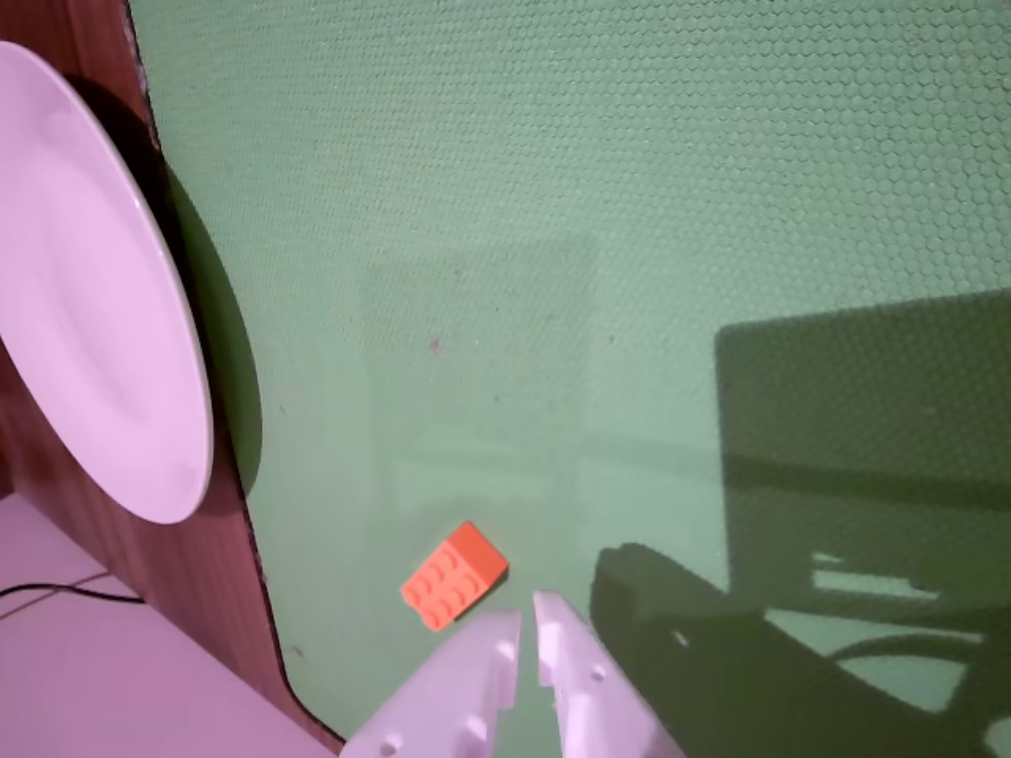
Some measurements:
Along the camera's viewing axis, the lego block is six inches out.
